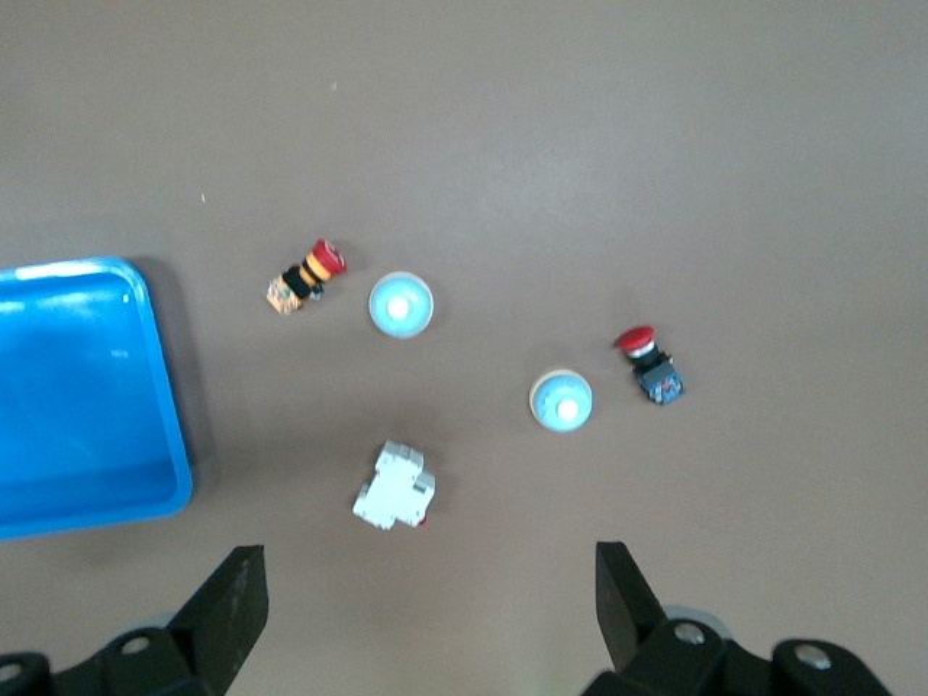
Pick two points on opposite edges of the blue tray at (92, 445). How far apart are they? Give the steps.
True size ≈ 26.6 cm
Edges: (60, 263), (98, 524)
Size in pixels = √((98 − 60)² + (524 − 263)²) = 264 px
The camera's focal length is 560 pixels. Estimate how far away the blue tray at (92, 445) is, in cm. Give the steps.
Distance from the camera = focal length × true size ÷ size in pixels = 560 × 26.6 ÷ 264 = 56.4 cm
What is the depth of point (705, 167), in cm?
55.4
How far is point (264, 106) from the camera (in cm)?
53.2
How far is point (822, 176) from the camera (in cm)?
55.9
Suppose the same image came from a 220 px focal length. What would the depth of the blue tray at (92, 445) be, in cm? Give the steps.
Distance from the camera = focal length × true size ÷ size in pixels = 220 × 26.6 ÷ 264 = 22.2 cm
